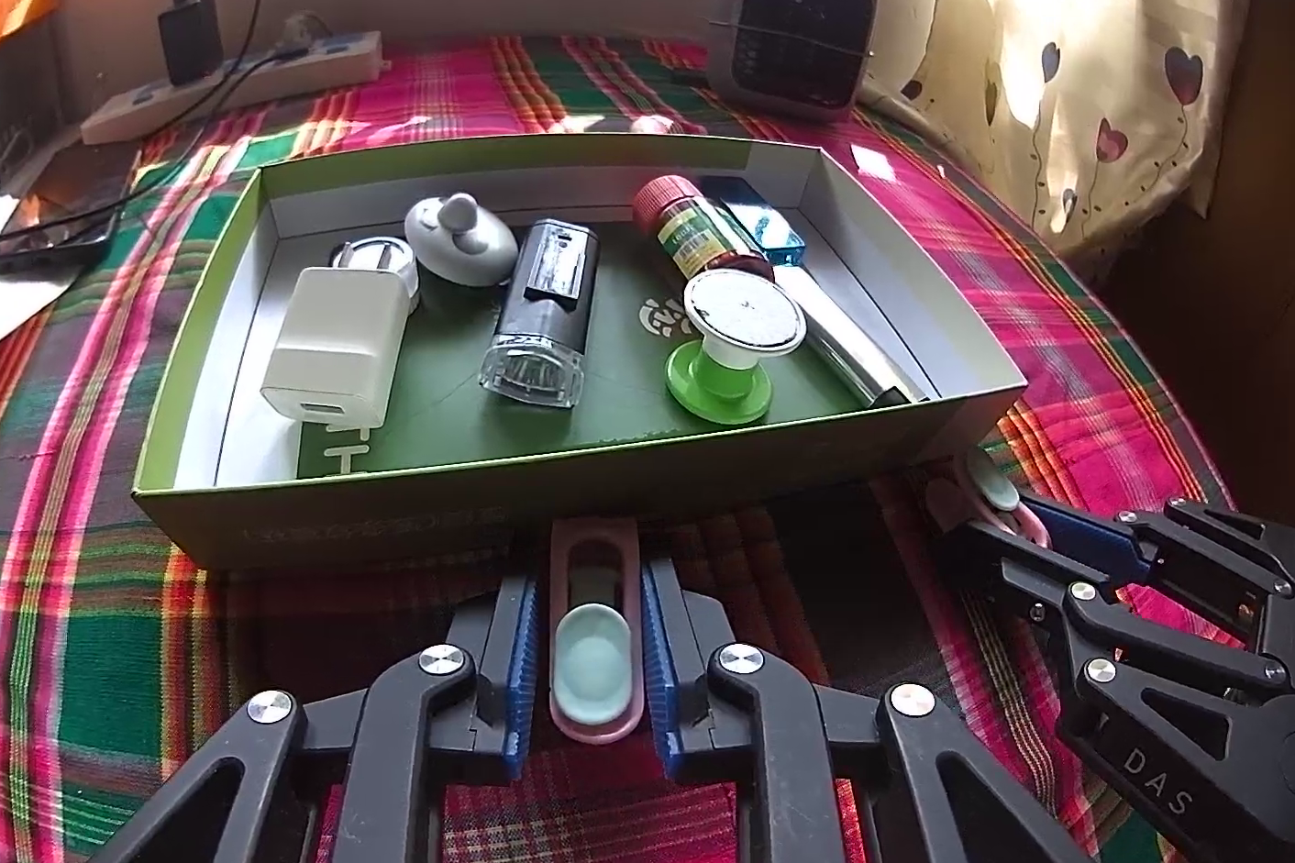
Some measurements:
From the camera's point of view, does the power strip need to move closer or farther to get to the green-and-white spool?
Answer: closer
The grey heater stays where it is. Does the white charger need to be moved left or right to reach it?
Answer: right
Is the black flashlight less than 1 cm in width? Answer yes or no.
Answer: no
